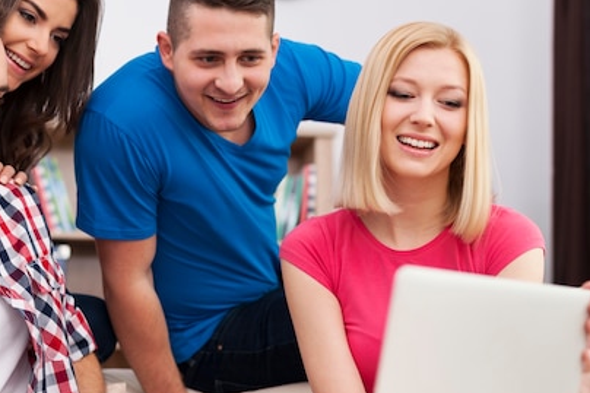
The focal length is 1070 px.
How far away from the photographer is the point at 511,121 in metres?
3.84

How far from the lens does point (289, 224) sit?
3431mm

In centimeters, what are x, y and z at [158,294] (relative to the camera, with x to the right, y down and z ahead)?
(-28, 20, 217)

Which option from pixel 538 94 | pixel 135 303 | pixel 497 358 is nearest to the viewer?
pixel 497 358

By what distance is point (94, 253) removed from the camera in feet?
11.8

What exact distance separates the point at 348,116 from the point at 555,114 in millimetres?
2016

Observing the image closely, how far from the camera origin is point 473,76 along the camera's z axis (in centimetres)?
166

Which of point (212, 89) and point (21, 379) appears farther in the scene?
point (212, 89)

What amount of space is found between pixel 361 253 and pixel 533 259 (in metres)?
0.26

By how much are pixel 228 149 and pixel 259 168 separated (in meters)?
0.09

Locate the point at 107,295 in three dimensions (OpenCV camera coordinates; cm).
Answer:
(-37, 20, 209)

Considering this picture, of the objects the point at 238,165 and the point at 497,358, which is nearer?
the point at 497,358

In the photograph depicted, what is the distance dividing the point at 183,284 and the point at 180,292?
0.06 feet

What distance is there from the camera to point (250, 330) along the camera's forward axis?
2097mm

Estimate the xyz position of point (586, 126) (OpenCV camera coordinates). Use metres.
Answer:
(0.91, -0.22, 3.36)

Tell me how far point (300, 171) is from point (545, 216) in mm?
897

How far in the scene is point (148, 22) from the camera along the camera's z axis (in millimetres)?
3664

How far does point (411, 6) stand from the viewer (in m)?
3.86

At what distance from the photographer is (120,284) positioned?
2053 millimetres

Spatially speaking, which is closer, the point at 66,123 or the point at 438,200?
the point at 438,200

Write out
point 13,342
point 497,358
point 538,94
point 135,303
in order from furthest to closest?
1. point 538,94
2. point 135,303
3. point 13,342
4. point 497,358

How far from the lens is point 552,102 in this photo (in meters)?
3.59

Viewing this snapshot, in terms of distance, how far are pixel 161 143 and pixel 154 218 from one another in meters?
0.15
